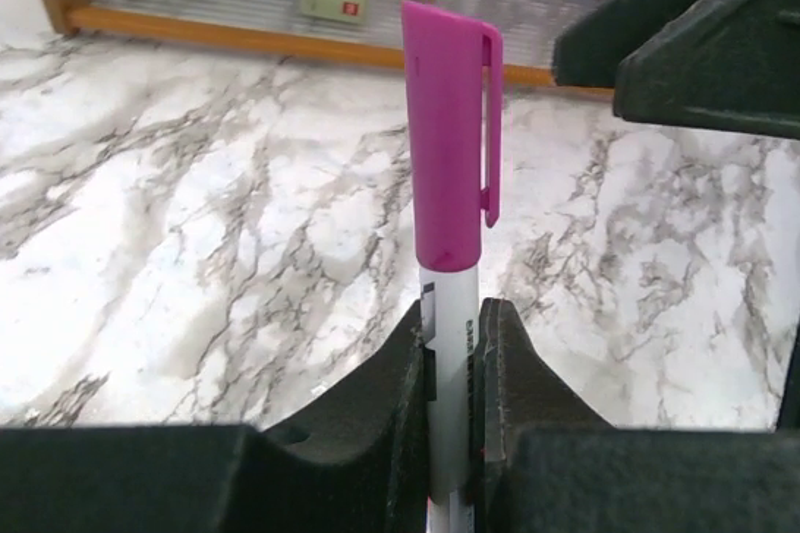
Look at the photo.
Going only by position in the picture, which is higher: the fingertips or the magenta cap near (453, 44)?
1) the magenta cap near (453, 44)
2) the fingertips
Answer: 1
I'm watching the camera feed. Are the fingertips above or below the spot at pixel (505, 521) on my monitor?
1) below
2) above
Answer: 2
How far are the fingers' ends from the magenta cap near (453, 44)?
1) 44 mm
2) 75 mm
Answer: 2
